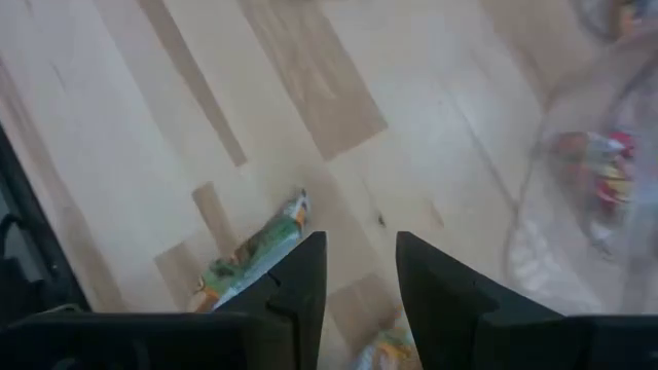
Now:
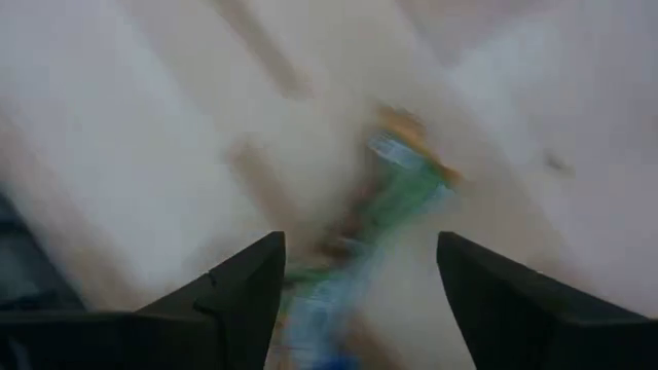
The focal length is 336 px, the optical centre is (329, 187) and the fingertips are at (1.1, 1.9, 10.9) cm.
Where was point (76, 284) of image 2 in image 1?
[79, 274]
